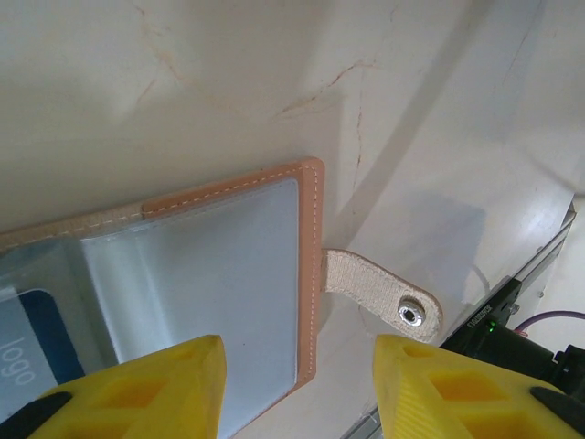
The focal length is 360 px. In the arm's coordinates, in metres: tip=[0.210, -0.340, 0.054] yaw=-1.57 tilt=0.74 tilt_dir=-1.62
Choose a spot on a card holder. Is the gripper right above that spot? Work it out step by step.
Card holder: at (229, 265)
Going straight down, the gripper lands at: (237, 301)
Gap right in the picture ≈ -0.001 m
Gap up in the picture ≈ 0.014 m
Picture right, in the arm's axes = (cos(yaw), sin(yaw)) = (cos(-1.57), sin(-1.57)) = (0.001, -1.000)
Picture up, in the arm's axes = (-sin(yaw), cos(yaw)) = (1.000, 0.001)
Move = gap right × picture right + gap up × picture up = -0.001 × (0.001, -1.000) + 0.014 × (1.000, 0.001) = (0.014, 0.001) m
New position = tip + move = (0.210, -0.340) + (0.014, 0.001) = (0.224, -0.339) m
Distance to move = √(0.014² + 0.001²) = 0.014 m
Lined up (within 0.02 m)? 0.014 < 0.02, so yes
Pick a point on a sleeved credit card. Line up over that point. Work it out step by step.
Sleeved credit card: at (41, 330)
Going straight down, the gripper lands at: (237, 301)
Gap right in the picture ≈ -0.048 m
Gap up in the picture ≈ 0.020 m, ignoring height (the point only appears below the landing spot because of the viewpoint)
Picture right, in the arm's axes = (cos(yaw), sin(yaw)) = (cos(-1.57), sin(-1.57)) = (0.001, -1.000)
Picture up, in the arm's axes = (-sin(yaw), cos(yaw)) = (1.000, 0.001)
Move = gap right × picture right + gap up × picture up = -0.048 × (0.001, -1.000) + 0.020 × (1.000, 0.001) = (0.020, 0.048) m
New position = tip + move = (0.210, -0.340) + (0.020, 0.048) = (0.230, -0.292) m
Distance to move = √(0.020² + 0.048²) = 0.052 m
Lined up already (within 0.02 m)? 0.052 ≥ 0.02, so no
